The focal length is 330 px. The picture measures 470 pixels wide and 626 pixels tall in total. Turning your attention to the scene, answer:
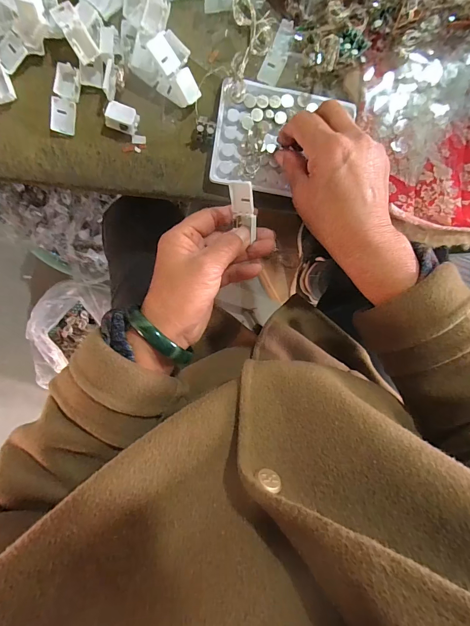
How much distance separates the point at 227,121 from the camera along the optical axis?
0.307 metres

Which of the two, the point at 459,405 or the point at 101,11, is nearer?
the point at 459,405

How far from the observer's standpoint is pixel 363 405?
0.206 m

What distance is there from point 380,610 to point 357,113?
0.360m

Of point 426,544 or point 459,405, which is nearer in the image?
point 426,544

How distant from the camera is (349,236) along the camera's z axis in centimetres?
25.6

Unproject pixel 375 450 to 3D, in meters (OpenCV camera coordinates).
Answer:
(0.077, 0.076, 0.182)

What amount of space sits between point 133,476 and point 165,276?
14.3cm

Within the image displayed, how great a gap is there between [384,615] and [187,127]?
1.167 feet

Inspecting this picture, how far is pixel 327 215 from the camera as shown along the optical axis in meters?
0.260

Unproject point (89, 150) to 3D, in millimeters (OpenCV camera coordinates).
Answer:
(-135, -151, 306)

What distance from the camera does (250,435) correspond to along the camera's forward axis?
21.3cm

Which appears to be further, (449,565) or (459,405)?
(459,405)

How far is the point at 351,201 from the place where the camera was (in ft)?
0.812

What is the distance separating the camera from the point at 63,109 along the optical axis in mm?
291

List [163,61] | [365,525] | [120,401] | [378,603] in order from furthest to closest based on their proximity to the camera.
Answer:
[163,61], [120,401], [365,525], [378,603]

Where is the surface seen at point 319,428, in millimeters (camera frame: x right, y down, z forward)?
(52, 71, 203)

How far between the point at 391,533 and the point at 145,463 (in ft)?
0.442

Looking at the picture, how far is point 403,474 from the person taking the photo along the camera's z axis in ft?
0.556

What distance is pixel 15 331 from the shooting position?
0.988m

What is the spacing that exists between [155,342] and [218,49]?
277 millimetres

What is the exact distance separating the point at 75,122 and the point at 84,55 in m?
0.053

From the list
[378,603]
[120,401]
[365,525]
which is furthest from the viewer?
[120,401]
